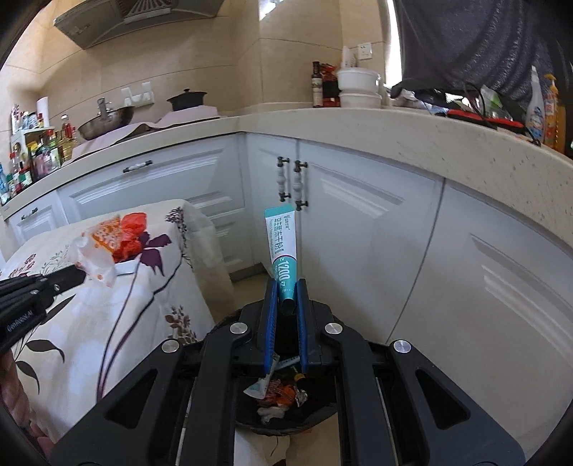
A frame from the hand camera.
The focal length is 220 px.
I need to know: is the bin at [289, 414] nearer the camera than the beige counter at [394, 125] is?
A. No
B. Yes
A
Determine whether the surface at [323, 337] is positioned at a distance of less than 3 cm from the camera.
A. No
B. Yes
A
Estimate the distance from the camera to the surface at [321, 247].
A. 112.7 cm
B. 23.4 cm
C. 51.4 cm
C
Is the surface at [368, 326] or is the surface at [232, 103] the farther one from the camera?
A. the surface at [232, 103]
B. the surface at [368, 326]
A
